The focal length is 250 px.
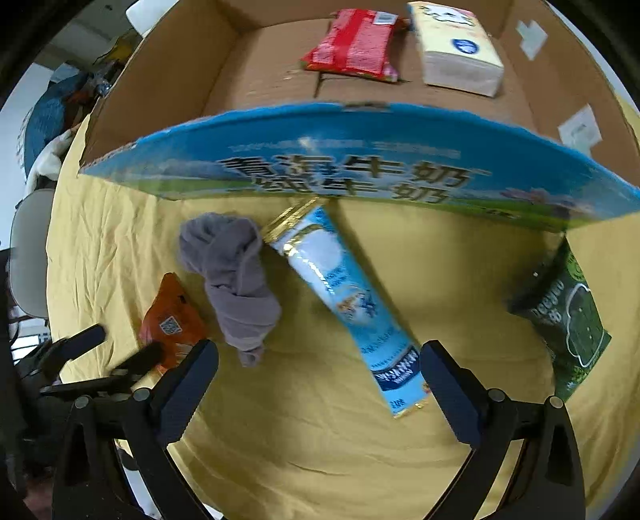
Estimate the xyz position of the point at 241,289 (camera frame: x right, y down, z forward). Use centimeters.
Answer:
(-4.5, 1.2, 14.5)

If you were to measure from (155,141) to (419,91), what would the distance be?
186mm

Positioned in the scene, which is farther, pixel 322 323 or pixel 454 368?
pixel 322 323

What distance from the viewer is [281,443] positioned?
0.567ft

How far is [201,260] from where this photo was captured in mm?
151

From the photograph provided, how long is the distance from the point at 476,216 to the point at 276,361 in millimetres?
179

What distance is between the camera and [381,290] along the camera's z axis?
158mm

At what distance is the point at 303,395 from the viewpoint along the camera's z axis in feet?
0.557

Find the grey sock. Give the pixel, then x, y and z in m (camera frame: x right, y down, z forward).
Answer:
(234, 276), at (-0.051, 0.005, 0.149)

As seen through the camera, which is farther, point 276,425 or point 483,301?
point 276,425

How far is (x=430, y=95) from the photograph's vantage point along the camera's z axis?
0.470 ft

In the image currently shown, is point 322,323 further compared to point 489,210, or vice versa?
point 322,323

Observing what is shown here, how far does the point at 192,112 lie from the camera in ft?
0.585

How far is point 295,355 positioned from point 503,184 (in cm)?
16.5

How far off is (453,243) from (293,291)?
0.115 m

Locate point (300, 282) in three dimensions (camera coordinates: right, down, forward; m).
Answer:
(-0.011, 0.009, 0.170)

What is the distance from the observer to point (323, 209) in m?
0.154

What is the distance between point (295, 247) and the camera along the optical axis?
0.490ft

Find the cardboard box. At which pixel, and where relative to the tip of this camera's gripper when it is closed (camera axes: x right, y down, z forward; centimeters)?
(168, 84), offset (-13.0, -19.7, 1.1)
